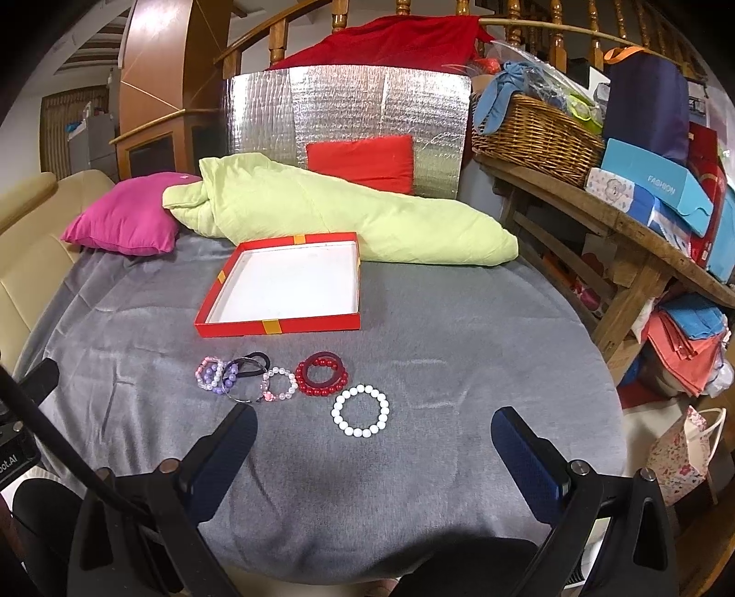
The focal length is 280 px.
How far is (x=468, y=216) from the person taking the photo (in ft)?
1.870

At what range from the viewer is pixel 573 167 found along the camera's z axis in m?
0.558

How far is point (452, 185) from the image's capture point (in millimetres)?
1020

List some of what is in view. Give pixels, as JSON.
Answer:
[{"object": "pink cushion", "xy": [122, 221]}]

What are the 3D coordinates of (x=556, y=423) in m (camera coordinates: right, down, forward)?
(0.221, 0.121, 0.272)

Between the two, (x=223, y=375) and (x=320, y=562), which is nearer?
(x=320, y=562)

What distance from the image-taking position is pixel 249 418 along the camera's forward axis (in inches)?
3.71

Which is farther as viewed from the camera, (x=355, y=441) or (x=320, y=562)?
(x=355, y=441)

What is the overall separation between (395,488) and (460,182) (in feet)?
3.832

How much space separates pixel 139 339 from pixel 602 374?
791 millimetres

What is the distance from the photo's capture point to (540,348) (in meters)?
0.371

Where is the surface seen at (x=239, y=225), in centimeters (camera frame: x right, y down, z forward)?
(-29.9, -22.1, 55.7)

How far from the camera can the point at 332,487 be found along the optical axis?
227 mm

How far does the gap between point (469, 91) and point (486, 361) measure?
1.040 metres

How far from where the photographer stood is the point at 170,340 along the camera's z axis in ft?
1.262

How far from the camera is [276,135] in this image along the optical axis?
3.041ft

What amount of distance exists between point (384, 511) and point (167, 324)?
469 mm

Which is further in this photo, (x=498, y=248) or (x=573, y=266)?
(x=573, y=266)
